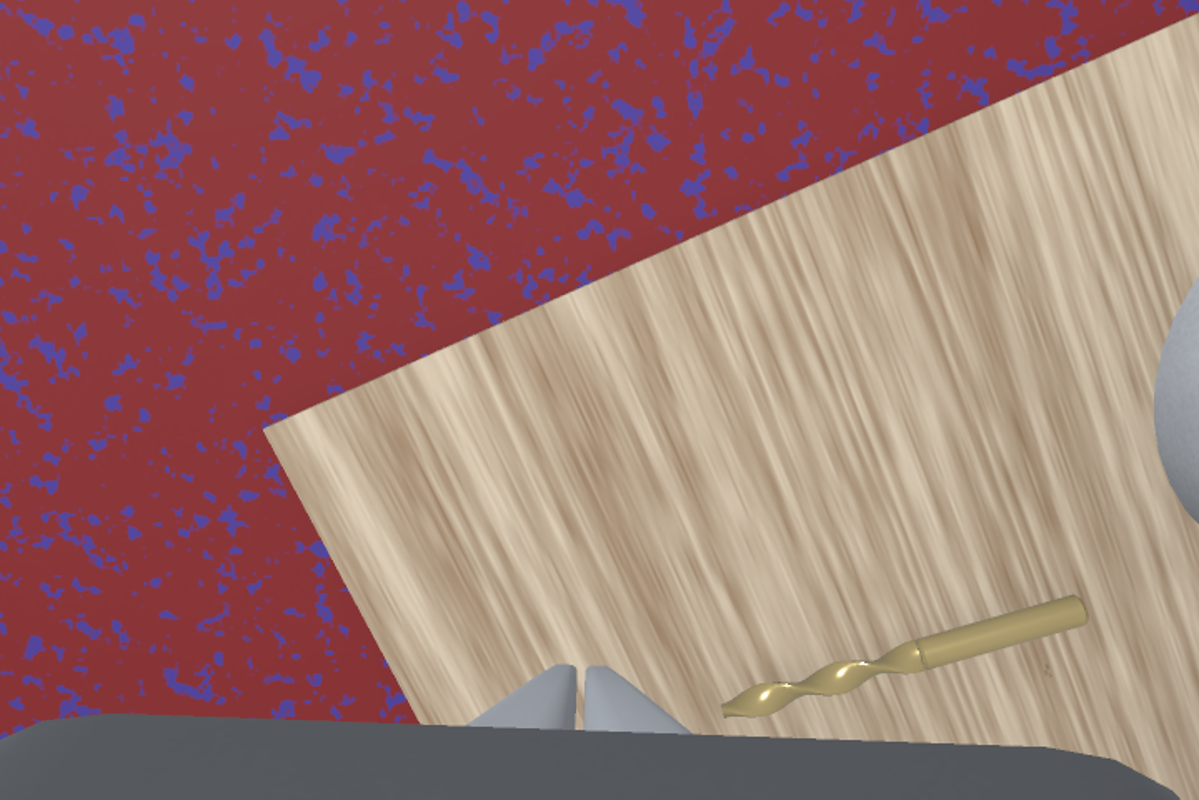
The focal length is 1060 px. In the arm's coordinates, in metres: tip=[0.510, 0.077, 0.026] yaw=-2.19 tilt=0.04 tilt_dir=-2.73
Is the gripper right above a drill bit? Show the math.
Drill bit: pixel (918, 655)
Spot straight below the gripper: (577, 586)
Error right in the image ≈ 0.052 m
Error up in the image ≈ -0.009 m
Image right, in the arm's axes = (cos(yaw), sin(yaw)) = (cos(-2.19), sin(-2.19)) = (-0.580, -0.814)
Image up, in the arm's axes = (-sin(yaw), cos(yaw)) = (0.814, -0.580)
Move = error right × image right + error up × image up = 0.052 × (-0.580, -0.814) + (-0.009) × (0.814, -0.580) = (-0.037, -0.037) m
New position = tip + move = (0.510, 0.077) + (-0.037, -0.037) = (0.473, 0.040) m
Length of the move = √((-0.037)² + (-0.037)²) = 0.052 m
Lined up (within 0.02 m)? 0.052 ≥ 0.02, so no
